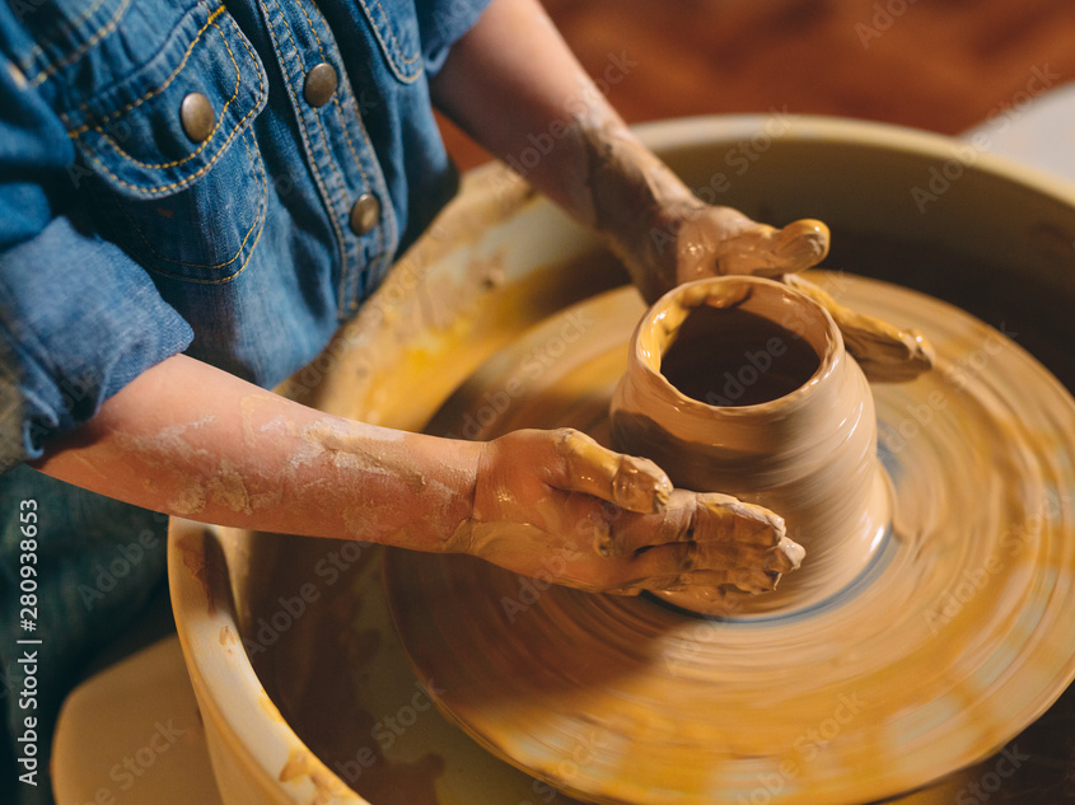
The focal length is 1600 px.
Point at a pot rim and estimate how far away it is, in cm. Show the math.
Location: (733, 412)
Edge pixels: (629, 351), (842, 346)
Size in pixels = √((842 - 629)² + (351 - 346)²) = 213 px
Physical size ≈ 9.0 cm
Distance from the camera = focal length × physical size / size in pixels = 1600 × 9.0 / 213 = 67.6 cm
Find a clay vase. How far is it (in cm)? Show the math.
Location: (760, 426)
Edge pixels: (678, 289), (851, 584)
Size in pixels = √((851 - 678)² + (584 - 289)²) = 342 px
Physical size ≈ 14.8 cm
Distance from the camera = focal length × physical size / size in pixels = 1600 × 14.8 / 342 = 69.2 cm
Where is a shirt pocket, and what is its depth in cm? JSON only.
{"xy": [177, 149], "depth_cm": 63.0}
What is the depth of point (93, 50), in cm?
58.9
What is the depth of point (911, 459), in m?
0.773
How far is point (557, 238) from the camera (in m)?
0.934
